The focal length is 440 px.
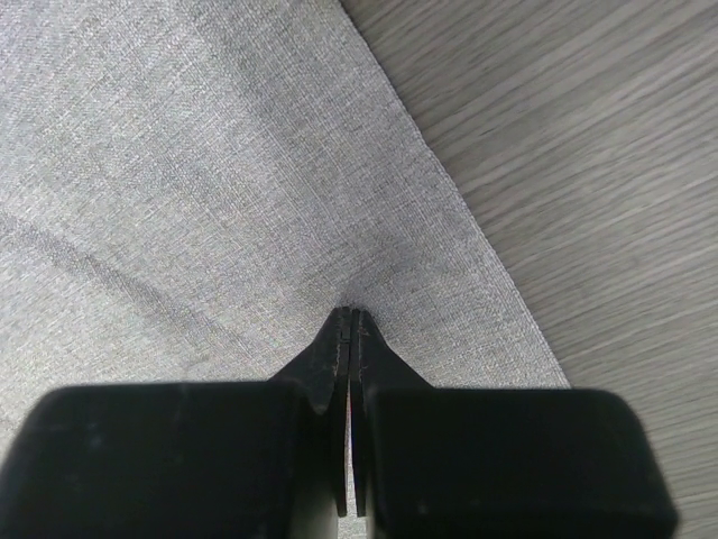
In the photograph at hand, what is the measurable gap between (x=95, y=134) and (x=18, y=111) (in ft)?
0.101

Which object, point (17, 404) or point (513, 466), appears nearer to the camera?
point (513, 466)

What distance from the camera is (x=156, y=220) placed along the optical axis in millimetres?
158

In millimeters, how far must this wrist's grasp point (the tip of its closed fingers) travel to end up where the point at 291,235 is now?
36

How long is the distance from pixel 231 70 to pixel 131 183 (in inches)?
2.19

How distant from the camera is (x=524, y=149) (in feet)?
0.407

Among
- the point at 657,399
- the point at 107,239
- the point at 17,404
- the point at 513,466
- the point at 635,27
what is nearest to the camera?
the point at 513,466

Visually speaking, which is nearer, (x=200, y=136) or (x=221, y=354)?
(x=200, y=136)

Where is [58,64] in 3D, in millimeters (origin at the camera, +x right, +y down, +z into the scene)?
(-100, -68, 144)

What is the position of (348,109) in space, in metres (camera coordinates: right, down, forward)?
(-0.004, -0.047, 0.130)

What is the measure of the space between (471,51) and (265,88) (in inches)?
2.41

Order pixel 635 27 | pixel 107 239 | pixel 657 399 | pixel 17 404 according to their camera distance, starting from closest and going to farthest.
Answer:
pixel 635 27 → pixel 657 399 → pixel 107 239 → pixel 17 404

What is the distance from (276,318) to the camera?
161 millimetres

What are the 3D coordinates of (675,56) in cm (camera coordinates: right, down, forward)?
(7.9, -5.3, 10.9)

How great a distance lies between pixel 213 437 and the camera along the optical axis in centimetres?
3.2

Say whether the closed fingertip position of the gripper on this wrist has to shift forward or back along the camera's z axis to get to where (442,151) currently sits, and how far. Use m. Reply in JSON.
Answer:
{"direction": "back", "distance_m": 0.021}

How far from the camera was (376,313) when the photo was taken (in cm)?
15.2

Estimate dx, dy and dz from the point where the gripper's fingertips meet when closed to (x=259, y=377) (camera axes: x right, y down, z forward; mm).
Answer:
(-37, 25, 23)

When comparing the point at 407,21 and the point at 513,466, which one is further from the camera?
the point at 407,21

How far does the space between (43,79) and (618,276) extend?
197 millimetres

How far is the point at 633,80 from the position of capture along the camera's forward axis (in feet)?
0.370

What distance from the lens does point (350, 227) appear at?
143 mm

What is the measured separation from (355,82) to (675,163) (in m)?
0.091

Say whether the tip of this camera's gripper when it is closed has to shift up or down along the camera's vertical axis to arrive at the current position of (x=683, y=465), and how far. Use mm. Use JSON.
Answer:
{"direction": "down", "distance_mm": 49}

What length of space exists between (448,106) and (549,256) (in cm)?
5.4

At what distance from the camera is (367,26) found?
0.398ft

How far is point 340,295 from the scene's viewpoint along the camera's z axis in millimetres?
153
